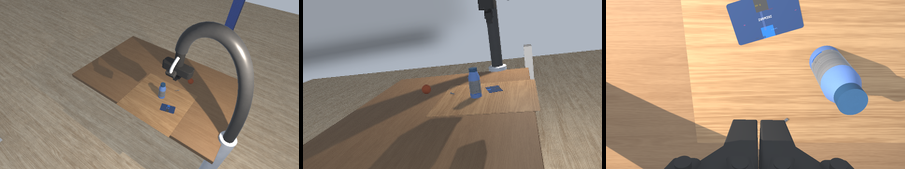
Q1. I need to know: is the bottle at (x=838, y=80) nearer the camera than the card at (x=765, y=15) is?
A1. Yes

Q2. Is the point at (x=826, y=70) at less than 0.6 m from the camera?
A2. Yes

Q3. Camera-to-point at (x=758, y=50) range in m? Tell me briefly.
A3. Looks like 0.345 m.

